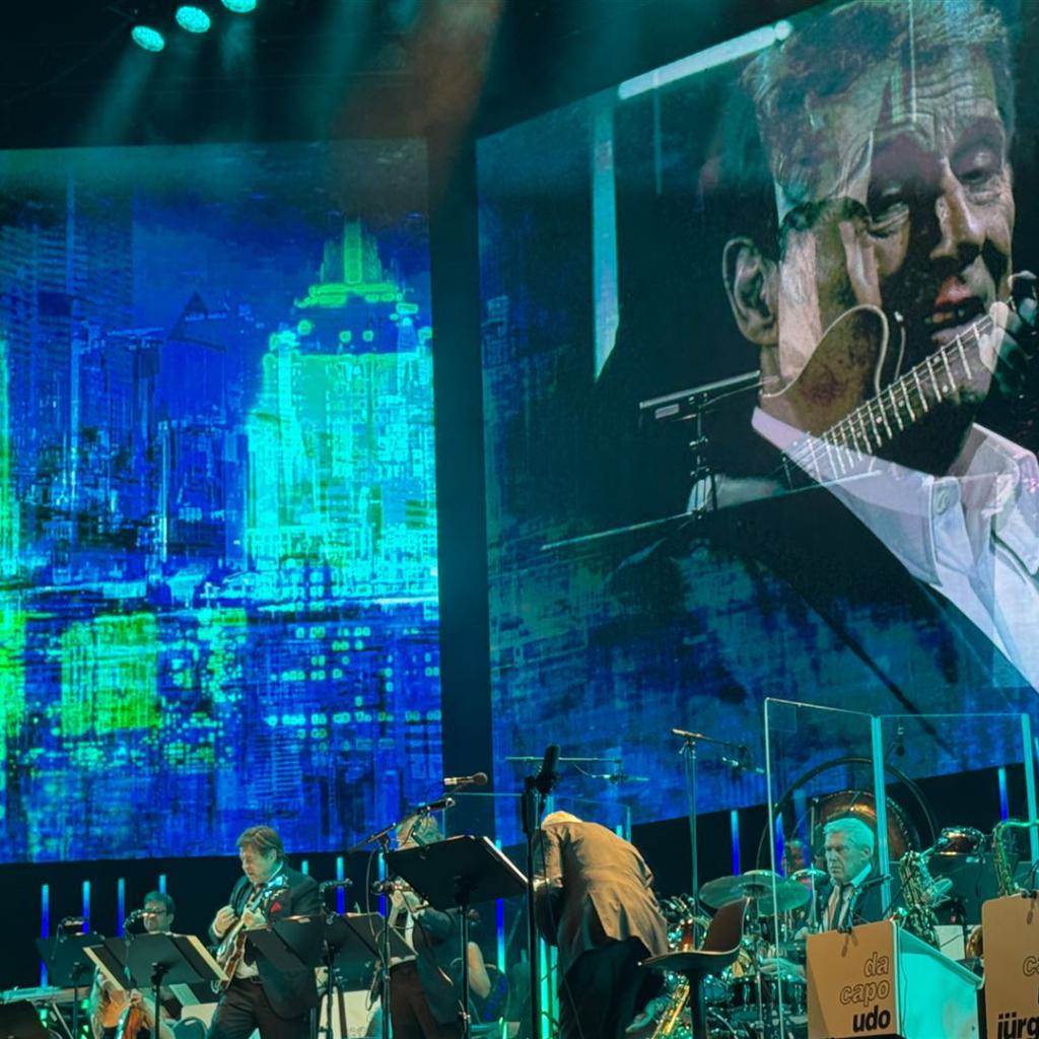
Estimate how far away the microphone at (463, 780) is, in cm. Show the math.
Opposite edges: (443, 785), (488, 779)
Real size across the line of sight ≈ 19.3 cm
Size in the image = √((488 − 443)² + (785 − 779)²) = 45 px
Focal length ≈ 3280 px
Depth = focal length × real size ÷ size in the image = 3280 × 19.3 ÷ 45 = 1406.8 cm
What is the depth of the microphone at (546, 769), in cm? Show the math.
Opposite edges: (559, 749), (537, 794)
Real size across the line of sight ≈ 19.2 cm
Size in the image = √((559 − 537)² + (794 − 749)²) = 50 px
Depth = focal length × real size ÷ size in the image = 3280 × 19.2 ÷ 50 = 1259.5 cm
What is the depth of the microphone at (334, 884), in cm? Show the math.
Opposite edges: (320, 886), (352, 883)
Real size across the line of sight ≈ 18.1 cm
Size in the image = √((352 − 320)² + (886 − 883)²) = 32 px
Depth = focal length × real size ÷ size in the image = 3280 × 18.1 ÷ 32 = 1855.3 cm
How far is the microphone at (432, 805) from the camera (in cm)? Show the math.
Opposite edges: (417, 813), (454, 799)
Real size across the line of sight ≈ 17.1 cm
Size in the image = √((454 − 417)² + (813 − 799)²) = 40 px
Depth = focal length × real size ÷ size in the image = 3280 × 17.1 ÷ 40 = 1402.2 cm
